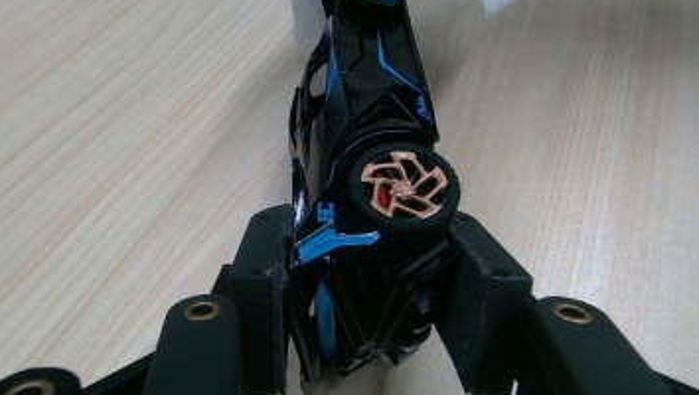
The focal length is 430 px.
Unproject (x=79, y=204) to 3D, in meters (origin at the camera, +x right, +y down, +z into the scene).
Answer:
(-0.108, 0.003, 0.164)

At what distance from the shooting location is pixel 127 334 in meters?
0.13

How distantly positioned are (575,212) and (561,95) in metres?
0.06

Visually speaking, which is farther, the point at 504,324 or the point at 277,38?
the point at 277,38

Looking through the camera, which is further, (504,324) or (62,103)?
(62,103)

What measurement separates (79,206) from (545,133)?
19.2 centimetres

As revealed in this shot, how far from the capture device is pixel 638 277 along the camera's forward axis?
0.14m

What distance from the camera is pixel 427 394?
123mm

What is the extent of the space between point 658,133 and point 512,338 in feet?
0.50

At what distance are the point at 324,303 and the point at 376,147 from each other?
0.03 meters

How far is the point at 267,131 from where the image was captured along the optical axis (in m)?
0.19

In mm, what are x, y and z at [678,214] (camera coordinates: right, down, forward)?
(116, 6, 159)

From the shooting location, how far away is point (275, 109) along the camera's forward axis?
0.637 feet

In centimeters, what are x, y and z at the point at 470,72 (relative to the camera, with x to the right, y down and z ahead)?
(5.7, -5.9, 20.8)

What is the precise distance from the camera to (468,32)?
0.23 m

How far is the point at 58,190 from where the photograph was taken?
0.555ft

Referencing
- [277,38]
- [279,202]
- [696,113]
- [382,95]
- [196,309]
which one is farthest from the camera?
[277,38]

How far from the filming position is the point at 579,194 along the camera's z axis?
0.17 m

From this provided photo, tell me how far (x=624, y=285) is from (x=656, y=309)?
0.034ft

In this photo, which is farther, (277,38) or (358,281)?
(277,38)

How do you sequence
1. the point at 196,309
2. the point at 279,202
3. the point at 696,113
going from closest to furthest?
the point at 196,309
the point at 279,202
the point at 696,113

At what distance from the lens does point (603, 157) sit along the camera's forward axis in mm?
175

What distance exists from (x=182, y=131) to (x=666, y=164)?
19.7 centimetres
